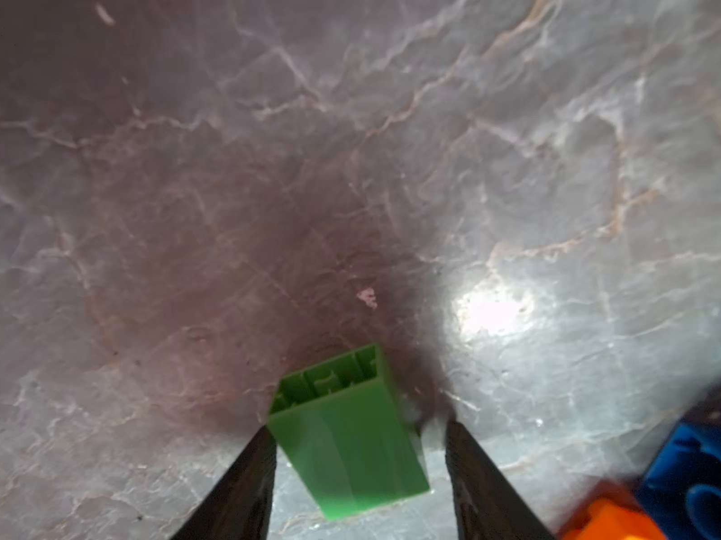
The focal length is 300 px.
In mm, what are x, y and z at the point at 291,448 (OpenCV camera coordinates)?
(-18, 43, 79)

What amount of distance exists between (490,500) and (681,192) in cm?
8.0

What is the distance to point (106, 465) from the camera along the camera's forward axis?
10.4 cm

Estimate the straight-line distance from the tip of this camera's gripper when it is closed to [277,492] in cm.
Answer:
3.8

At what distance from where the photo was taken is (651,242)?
2.98 inches

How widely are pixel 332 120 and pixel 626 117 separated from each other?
65 millimetres

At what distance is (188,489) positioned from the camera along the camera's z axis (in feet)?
0.351

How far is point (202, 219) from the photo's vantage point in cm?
7.5

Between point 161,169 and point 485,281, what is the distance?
84 millimetres

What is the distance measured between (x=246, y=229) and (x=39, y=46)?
0.175ft

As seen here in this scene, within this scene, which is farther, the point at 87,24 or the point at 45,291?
the point at 45,291

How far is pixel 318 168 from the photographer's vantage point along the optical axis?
0.071 meters

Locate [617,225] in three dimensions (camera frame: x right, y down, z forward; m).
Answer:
(0.063, -0.010, 0.074)

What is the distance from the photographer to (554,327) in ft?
0.276

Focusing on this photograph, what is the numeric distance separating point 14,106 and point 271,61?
5.9 cm

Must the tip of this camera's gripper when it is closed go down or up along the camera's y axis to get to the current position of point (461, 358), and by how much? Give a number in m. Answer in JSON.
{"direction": "up", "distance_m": 0.026}

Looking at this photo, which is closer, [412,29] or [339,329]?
[412,29]

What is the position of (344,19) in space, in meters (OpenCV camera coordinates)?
(-0.003, -0.048, 0.061)

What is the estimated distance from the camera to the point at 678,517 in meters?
0.094

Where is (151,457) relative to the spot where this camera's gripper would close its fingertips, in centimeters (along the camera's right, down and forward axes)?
(-6.9, 0.8, 0.8)

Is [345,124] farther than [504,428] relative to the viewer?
No

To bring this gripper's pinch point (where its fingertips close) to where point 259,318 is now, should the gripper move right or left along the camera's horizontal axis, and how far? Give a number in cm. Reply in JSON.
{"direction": "left", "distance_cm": 2.7}

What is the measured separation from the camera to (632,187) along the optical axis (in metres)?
0.071

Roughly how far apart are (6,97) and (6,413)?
0.090 meters

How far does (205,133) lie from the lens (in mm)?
69
